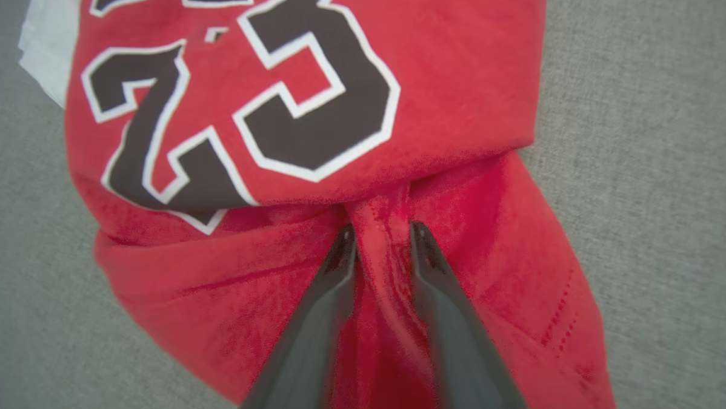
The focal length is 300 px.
[request] how far apart the red jersey seen at (x=288, y=111) and the spot at pixel (x=441, y=107)
Reply in plain English.
[reply] Looks like 44 mm.
[request] For the spot at pixel (x=101, y=315) and the red jersey seen at (x=288, y=111), how much farther from the camera is the first? Reply in plain English.
[reply] The spot at pixel (x=101, y=315) is farther by 51 mm.
[request] How far is the spot at pixel (x=608, y=12) from me, looking through this camera? Reply in plain English.
[reply] It's roughly 130 mm from the lens.
[request] What's the distance to the spot at pixel (x=441, y=107) from the camera position? Reply in plain English.
[reply] It's roughly 87 mm from the lens.
[request] How far away does the spot at pixel (x=594, y=117) sit from the point where this was shot? Reply in plain English.
[reply] Around 116 mm.
[request] Which sits closer to the camera, the spot at pixel (x=217, y=87) or the spot at pixel (x=59, y=50), in this frame? Reply in plain English.
[reply] The spot at pixel (x=217, y=87) is nearer the lens.
